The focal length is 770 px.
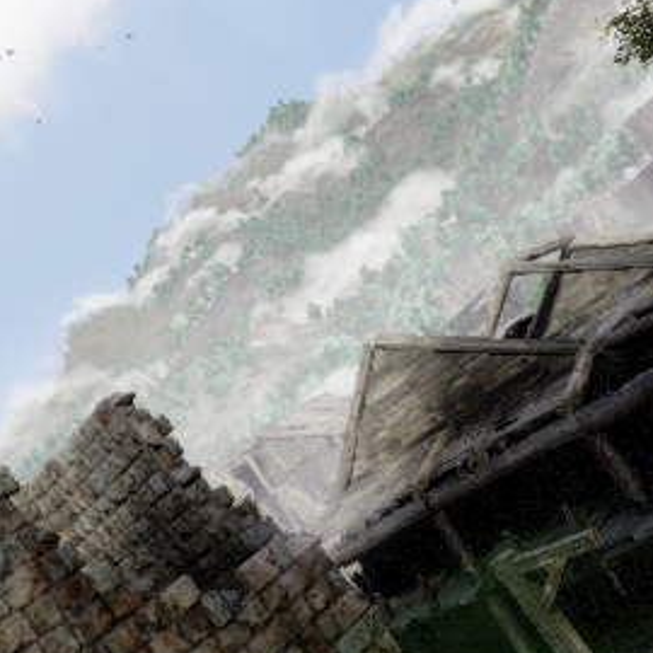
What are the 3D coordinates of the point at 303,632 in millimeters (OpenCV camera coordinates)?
(-355, 4453, 10755)

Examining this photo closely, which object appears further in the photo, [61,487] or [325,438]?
[325,438]

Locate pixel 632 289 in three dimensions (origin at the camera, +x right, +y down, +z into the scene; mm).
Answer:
(8921, -882, 24776)

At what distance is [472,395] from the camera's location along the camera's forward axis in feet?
65.3

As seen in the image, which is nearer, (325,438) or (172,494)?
(172,494)

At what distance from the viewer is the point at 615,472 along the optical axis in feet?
51.9

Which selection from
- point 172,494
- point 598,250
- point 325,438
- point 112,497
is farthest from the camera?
point 325,438

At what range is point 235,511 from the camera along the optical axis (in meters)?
12.6

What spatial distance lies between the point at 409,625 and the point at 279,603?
8.90 metres

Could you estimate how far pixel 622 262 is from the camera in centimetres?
2636

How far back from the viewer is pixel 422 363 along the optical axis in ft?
67.0

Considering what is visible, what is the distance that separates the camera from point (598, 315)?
24865 mm

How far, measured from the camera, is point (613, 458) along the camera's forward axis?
15.9 m

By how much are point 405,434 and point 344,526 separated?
118 inches

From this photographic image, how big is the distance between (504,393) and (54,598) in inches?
518

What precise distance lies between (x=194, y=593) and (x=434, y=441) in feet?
37.4

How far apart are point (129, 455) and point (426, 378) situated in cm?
938

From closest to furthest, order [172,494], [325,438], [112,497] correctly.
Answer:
1. [172,494]
2. [112,497]
3. [325,438]

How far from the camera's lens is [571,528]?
1658cm

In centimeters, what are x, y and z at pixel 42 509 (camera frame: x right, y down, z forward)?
(-592, 384, 1512)

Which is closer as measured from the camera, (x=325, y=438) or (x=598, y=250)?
(x=598, y=250)

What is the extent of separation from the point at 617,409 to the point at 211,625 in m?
9.31

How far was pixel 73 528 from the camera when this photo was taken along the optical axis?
15052 mm
